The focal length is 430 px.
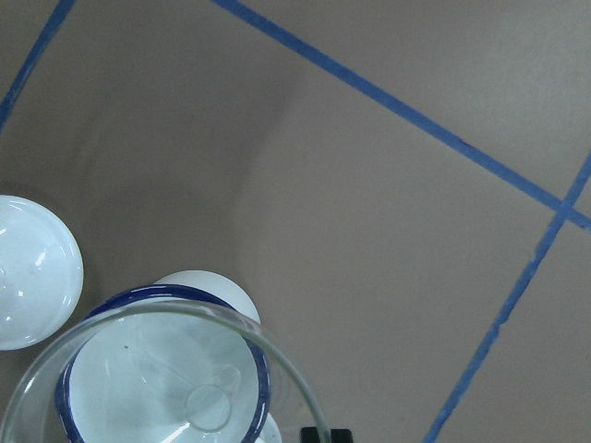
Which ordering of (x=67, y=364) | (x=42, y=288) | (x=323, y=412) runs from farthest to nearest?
(x=323, y=412), (x=42, y=288), (x=67, y=364)

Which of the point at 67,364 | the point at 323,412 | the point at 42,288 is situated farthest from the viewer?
the point at 323,412

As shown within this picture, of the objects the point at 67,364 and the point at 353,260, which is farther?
the point at 353,260

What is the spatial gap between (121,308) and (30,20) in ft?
0.773

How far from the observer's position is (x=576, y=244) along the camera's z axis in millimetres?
333

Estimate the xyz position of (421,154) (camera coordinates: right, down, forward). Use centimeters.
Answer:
(9.4, -5.2, 32.2)

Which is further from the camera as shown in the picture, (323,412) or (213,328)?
(323,412)

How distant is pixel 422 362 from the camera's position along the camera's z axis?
1.080 feet

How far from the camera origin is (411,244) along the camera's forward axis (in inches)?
12.79

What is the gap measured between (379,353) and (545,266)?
14.5cm

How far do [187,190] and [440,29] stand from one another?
0.222 m

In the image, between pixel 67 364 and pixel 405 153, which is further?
pixel 405 153

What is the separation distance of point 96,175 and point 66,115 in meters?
0.047

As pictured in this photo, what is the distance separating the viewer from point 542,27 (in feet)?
1.062

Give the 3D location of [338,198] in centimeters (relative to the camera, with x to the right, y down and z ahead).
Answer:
(3.2, -1.9, 32.0)

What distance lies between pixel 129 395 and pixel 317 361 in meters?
0.154

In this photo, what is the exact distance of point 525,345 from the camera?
333mm

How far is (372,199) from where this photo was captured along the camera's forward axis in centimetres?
32.2

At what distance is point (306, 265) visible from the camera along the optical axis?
321 millimetres

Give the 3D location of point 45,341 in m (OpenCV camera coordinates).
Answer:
(-0.182, 0.085, 0.312)

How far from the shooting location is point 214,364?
0.684 ft

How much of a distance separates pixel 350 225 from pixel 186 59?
16.9 centimetres

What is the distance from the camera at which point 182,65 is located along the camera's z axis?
1.015 ft
